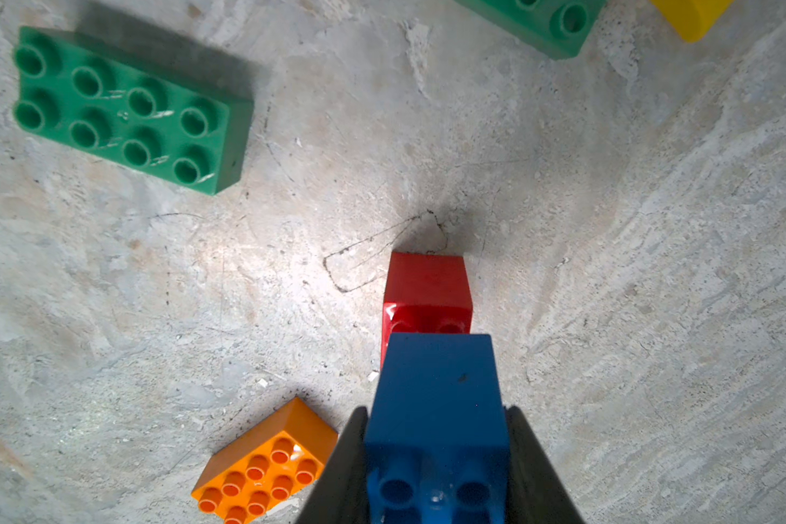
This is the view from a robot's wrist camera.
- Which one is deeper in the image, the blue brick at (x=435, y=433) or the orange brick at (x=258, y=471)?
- The orange brick.
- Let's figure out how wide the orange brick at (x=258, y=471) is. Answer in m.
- 0.036 meters.
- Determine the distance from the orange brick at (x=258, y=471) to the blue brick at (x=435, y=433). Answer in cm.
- 14.4 centimeters.
